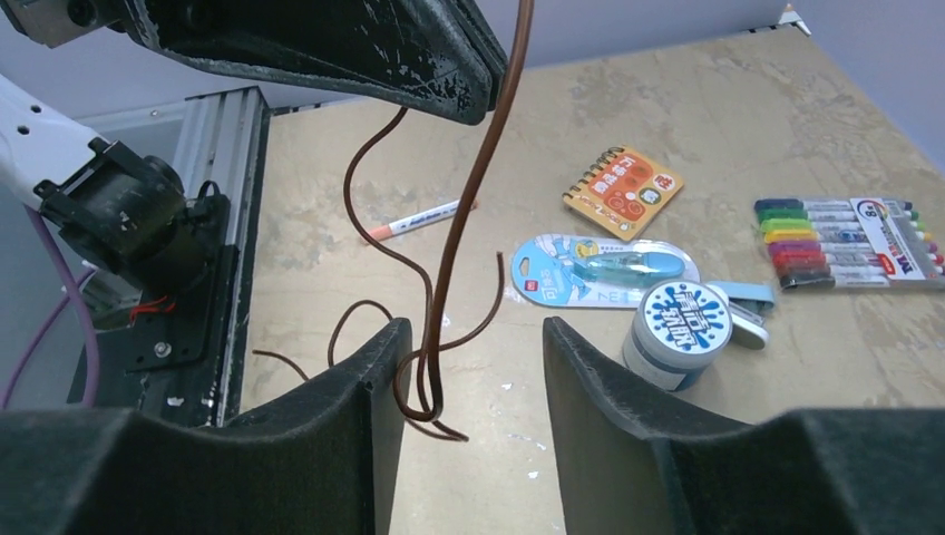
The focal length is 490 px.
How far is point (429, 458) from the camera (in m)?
0.372
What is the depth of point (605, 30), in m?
0.649
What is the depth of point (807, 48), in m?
0.609
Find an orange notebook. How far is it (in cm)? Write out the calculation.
Position in the image: (627, 186)
Opposite edges: (594, 164), (652, 218)
Size in the image = sqrt((652 - 594)**2 + (218 - 164)**2) = 79 px
Real size ~ 8.4 cm
Distance from the camera = focal length * real size / size in the image = 490 * 8.4 / 79 = 52.1 cm
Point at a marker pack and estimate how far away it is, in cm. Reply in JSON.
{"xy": [855, 242], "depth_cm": 43.3}
